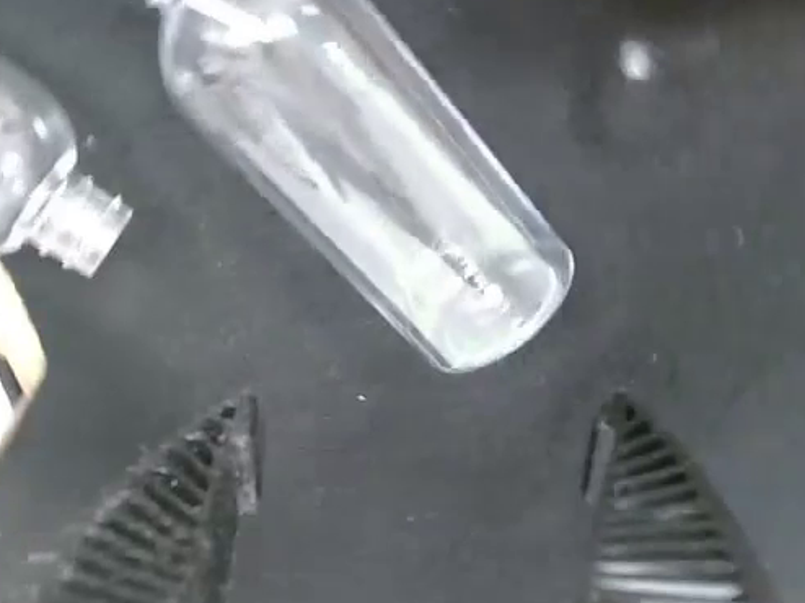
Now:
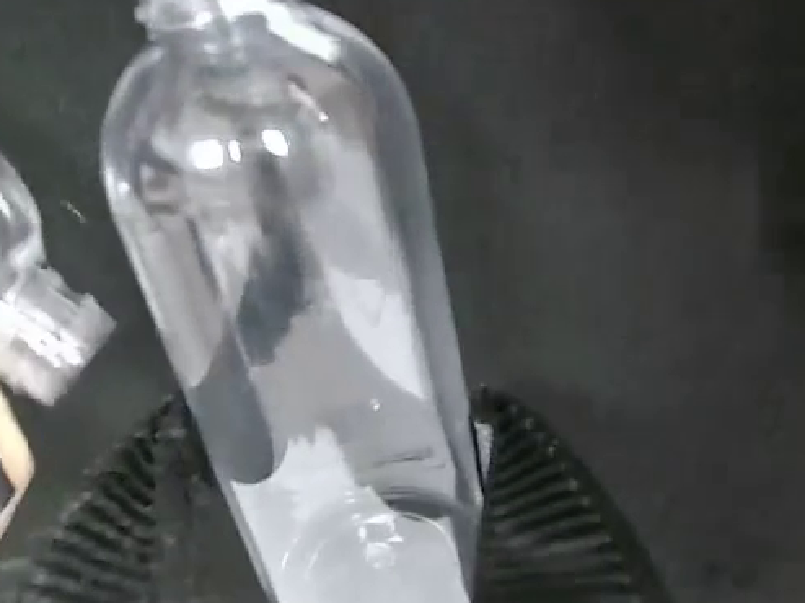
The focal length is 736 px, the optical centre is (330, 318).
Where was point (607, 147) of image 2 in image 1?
[476, 74]
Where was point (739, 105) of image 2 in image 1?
[557, 42]
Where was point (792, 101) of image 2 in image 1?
[590, 38]
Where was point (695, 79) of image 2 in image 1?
[528, 24]
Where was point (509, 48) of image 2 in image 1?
[407, 5]
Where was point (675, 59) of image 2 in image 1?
[515, 11]
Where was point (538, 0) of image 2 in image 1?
out of view
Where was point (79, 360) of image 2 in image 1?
[104, 246]
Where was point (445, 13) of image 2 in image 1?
out of view
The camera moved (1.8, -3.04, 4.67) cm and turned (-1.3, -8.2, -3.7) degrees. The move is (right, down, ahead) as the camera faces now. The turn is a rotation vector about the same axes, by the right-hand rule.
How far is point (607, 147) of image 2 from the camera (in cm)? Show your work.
Same point in image 1: (476, 74)
Lens distortion: small
Without the rotation = (476, 74) rotated by (1.3, 8.2, 3.7) degrees = (608, 59)
Parallax in y = 59 - 147 = -88 px
Pixels from centre = 59 - 318 = -259 px
Depth = (focal length * move down - pixels from centre * move ahead) / parallax = (736 * (-3.04) - (-259) * 4.67) / (-88) = (-2237.44 - (-1209.53)) / (-88) = -1027.91 / (-88) = 11.7 cm
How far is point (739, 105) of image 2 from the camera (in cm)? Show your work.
Same point in image 1: (557, 42)
Lens distortion: small
Without the rotation = (557, 42) rotated by (1.3, 8.2, 3.7) degrees = (701, 26)
Parallax in y = 26 - 105 = -79 px
Pixels from centre = 26 - 318 = -292 px
Depth = (focal length * move down - pixels from centre * move ahead) / parallax = (736 * (-3.04) - (-292) * 4.67) / (-79) = (-2237.44 - (-1363.64)) / (-79) = -873.8 / (-79) = 11.1 cm
